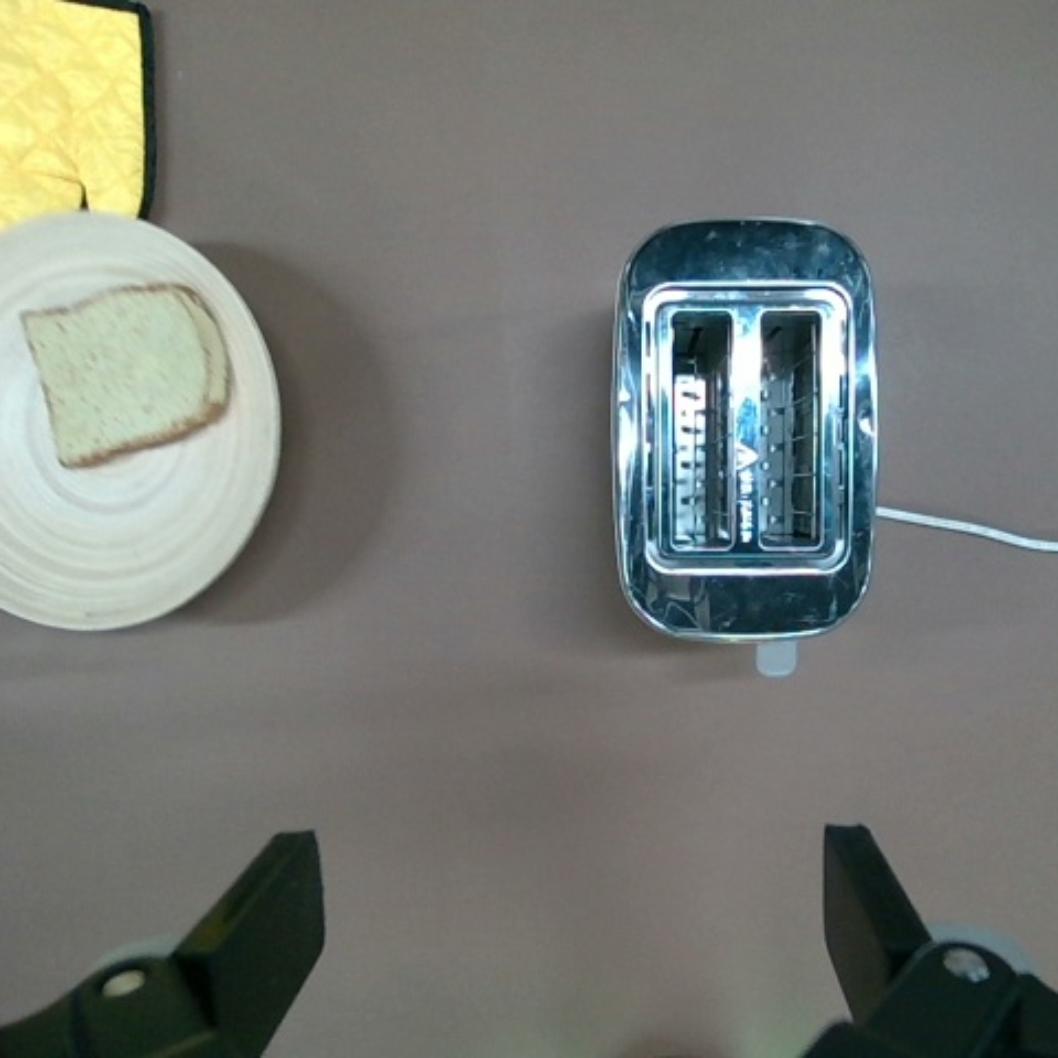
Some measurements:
> Can you see a plate?
yep
